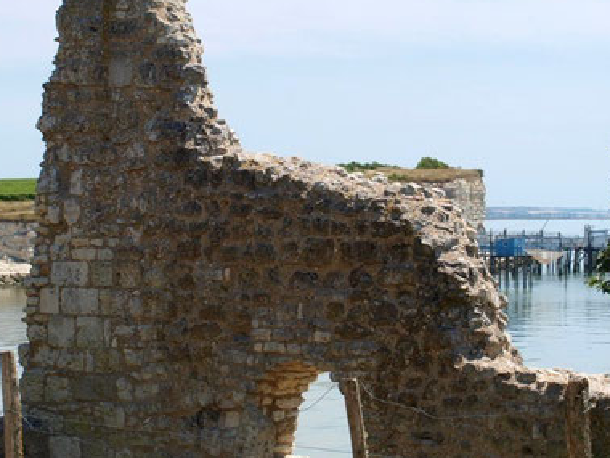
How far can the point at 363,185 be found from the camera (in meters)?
12.2

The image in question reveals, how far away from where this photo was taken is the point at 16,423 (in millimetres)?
10118

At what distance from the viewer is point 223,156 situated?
41.7 feet

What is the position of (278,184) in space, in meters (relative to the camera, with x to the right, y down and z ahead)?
(-0.25, -0.42, 12.32)

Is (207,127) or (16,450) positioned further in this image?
(207,127)

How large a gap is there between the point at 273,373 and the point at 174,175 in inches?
87.2

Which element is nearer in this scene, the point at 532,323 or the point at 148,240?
the point at 148,240

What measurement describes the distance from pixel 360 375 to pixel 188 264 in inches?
84.9

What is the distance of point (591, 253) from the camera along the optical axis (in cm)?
7697

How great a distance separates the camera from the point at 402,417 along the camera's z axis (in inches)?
455

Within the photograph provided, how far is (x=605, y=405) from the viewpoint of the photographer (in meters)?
10.8

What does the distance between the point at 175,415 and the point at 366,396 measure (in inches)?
83.1

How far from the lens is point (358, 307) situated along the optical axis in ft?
38.6

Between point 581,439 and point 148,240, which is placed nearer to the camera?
point 581,439

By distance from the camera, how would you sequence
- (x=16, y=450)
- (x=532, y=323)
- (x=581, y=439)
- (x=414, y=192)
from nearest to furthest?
(x=581, y=439)
(x=16, y=450)
(x=414, y=192)
(x=532, y=323)

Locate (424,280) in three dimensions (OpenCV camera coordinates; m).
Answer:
(1.06, 0.45, 11.62)

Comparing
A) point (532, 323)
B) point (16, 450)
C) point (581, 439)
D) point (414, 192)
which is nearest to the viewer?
point (581, 439)

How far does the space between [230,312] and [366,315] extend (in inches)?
56.5

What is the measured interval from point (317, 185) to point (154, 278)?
6.41ft

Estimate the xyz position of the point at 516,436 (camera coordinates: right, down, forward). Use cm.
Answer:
(178, 174, 1102)

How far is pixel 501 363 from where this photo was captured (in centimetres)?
1130

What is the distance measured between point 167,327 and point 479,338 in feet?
10.4

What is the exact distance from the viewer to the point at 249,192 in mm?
12450
